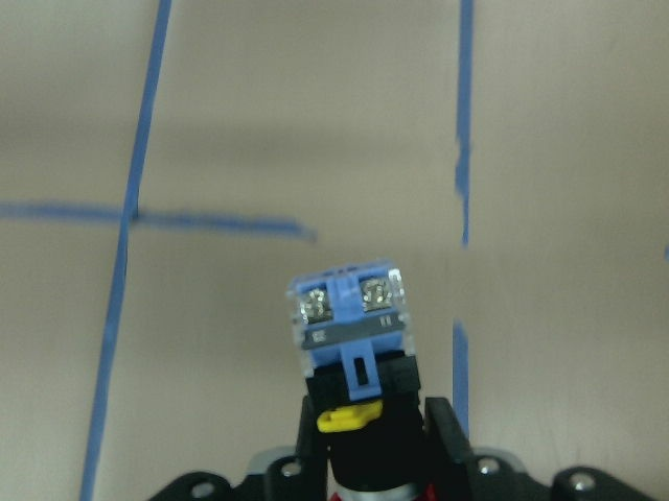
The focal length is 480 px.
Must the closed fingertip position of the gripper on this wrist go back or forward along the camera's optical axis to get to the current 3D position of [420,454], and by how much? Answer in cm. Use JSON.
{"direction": "back", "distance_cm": 2.7}

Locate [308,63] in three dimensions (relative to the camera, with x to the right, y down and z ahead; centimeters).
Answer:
(-2.6, -16.1, 41.8)

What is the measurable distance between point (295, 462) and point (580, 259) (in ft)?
1.013

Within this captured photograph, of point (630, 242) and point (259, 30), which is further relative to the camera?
point (259, 30)

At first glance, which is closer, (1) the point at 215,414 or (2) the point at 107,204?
(1) the point at 215,414

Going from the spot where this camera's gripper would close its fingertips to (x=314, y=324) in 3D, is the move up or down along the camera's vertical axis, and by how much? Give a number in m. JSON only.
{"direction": "up", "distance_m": 0.038}

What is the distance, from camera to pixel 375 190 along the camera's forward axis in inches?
14.98

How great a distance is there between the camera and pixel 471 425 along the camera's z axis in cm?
32.9

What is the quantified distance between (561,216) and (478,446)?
0.179m

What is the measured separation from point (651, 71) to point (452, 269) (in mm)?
236

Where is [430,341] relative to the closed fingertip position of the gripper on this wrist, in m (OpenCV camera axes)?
(0.053, 0.007, 0.184)

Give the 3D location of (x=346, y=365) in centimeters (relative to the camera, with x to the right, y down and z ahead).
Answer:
(0.2, 3.2, 13.1)

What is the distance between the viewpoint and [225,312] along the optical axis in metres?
0.361

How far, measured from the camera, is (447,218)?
14.54 inches

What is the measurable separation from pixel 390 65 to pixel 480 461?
1.184ft

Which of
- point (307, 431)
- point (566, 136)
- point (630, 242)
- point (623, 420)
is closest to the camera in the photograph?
point (307, 431)

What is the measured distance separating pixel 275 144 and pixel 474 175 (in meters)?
0.162

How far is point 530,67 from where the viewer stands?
15.48 inches

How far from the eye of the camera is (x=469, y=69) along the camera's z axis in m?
0.397

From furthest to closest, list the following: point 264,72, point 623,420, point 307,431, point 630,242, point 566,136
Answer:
1. point 264,72
2. point 566,136
3. point 630,242
4. point 623,420
5. point 307,431

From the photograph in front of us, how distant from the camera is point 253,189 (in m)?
0.388

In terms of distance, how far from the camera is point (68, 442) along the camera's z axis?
0.344 metres

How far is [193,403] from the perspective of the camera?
13.59 inches

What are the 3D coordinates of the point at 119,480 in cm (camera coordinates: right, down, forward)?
(-15.2, 16.0, 33.3)

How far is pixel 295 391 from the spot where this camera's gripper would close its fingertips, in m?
0.192

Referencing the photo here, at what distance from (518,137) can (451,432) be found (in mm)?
308

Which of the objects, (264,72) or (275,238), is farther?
(264,72)
